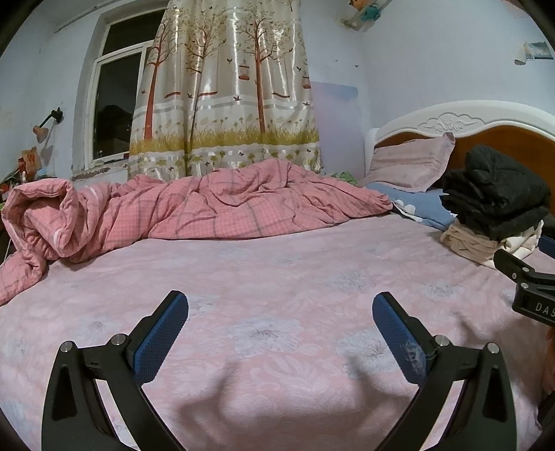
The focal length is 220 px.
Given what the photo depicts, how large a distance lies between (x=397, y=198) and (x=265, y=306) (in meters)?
0.709

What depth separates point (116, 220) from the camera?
0.500m

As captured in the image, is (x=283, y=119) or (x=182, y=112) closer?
(x=182, y=112)

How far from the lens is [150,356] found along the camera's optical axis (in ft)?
0.200

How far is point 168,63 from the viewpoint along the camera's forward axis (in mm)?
906

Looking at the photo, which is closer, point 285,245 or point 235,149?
point 285,245

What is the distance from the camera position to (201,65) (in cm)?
107.4

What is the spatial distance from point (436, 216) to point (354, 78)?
4.496 ft

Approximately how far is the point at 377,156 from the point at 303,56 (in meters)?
0.874

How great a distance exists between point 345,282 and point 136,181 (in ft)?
2.831

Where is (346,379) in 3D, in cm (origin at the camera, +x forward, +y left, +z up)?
(15.2, -6.1, -13.6)

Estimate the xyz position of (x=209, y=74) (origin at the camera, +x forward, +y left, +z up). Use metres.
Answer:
(1.033, 0.401, 0.896)

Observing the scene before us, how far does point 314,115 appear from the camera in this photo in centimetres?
132.0

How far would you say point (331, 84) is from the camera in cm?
132.8

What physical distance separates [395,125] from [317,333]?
1404 millimetres

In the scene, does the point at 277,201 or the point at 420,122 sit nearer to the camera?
the point at 277,201

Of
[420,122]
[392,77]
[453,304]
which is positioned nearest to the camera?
[453,304]

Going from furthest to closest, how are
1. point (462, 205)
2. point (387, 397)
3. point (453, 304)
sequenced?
1. point (462, 205)
2. point (453, 304)
3. point (387, 397)

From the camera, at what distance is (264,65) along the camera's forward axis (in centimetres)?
113.6

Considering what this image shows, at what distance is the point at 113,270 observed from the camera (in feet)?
1.236

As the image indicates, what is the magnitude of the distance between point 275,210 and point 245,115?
789 millimetres

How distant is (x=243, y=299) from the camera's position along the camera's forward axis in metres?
0.299

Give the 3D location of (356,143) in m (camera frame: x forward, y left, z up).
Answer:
(1.464, -0.578, 0.607)
